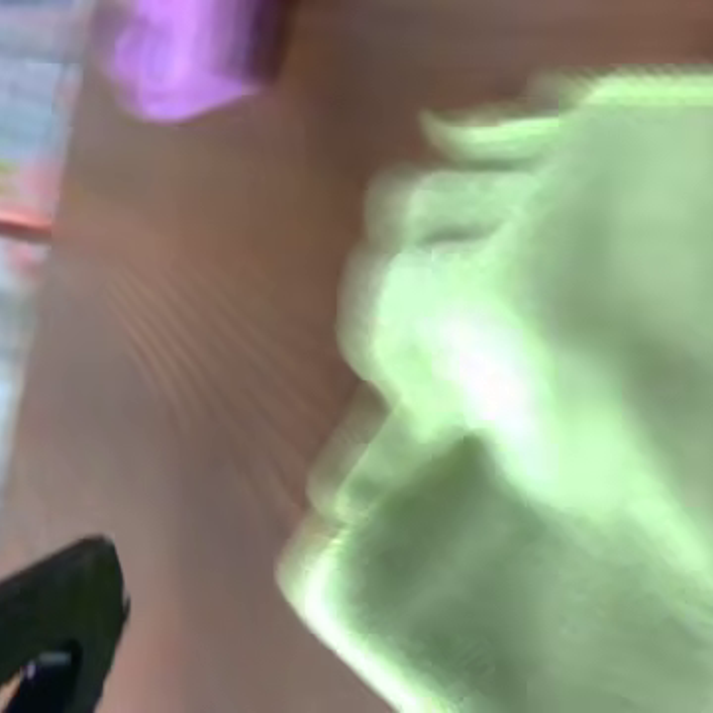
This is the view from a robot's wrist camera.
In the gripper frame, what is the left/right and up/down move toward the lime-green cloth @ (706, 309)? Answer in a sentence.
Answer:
Go 49 millimeters right and 31 millimeters up.
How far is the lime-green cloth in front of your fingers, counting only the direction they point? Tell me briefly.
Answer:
Around 34 millimeters to go.
